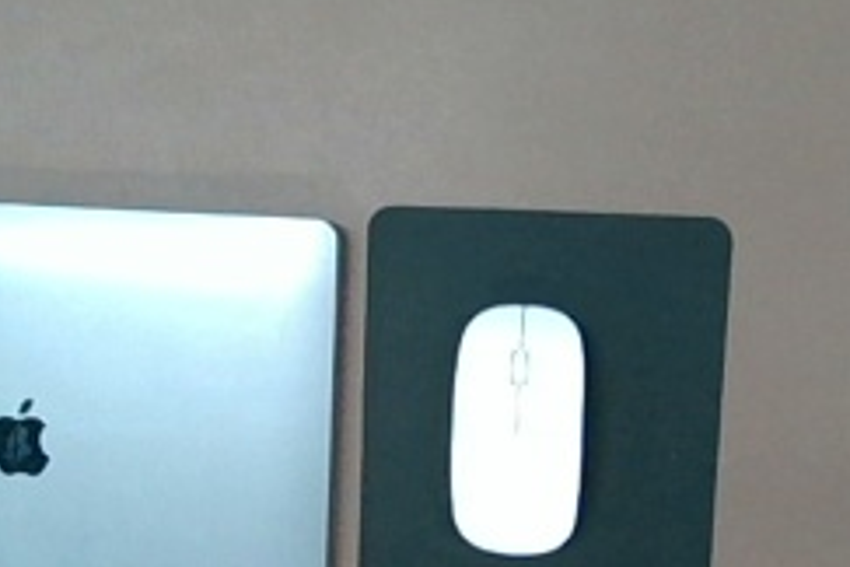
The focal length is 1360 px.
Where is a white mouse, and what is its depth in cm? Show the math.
Position in the image: (519, 379)
Edge pixels: (517, 306), (517, 554)
Size in pixels = 554 - 306 = 248 px
Real size ≈ 11.3 cm
Depth = focal length × real size / size in pixels = 1360 × 11.3 / 248 = 62.0 cm
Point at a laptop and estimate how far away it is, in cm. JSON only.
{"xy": [22, 425], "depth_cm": 64.1}
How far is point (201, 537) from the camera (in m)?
0.639
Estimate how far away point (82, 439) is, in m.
0.638
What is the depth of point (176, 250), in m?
0.620
